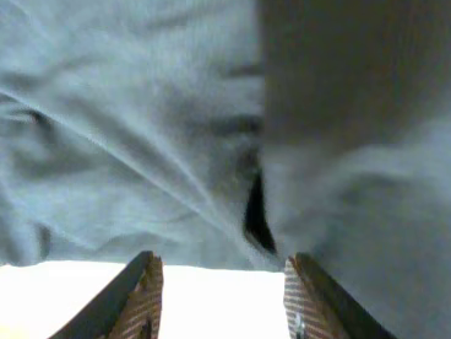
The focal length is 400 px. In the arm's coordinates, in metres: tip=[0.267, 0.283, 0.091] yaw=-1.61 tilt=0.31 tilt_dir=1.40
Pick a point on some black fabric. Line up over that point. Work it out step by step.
Black fabric: at (381, 42)
Spot straight below the gripper: (286, 133)
Error right in the image: about 0.033 m
Error up in the image: about 0.040 m
Image right, in the arm's axes = (cos(yaw), sin(yaw)) = (cos(-1.61), sin(-1.61)) = (-0.039, -0.999)
Image up, in the arm's axes = (-sin(yaw), cos(yaw)) = (0.999, -0.039)
Move = error right * image right + error up * image up = 0.033 * (-0.039, -0.999) + 0.040 * (0.999, -0.039) = (0.039, -0.035) m
Target = tip + move = (0.267, 0.283) + (0.039, -0.035) = (0.306, 0.248) m
Distance to move = sqrt(0.039^2 + (-0.035)^2) = 0.052 m
Lined up to begin with (within 0.02 m)? 0.052 >= 0.02, so no
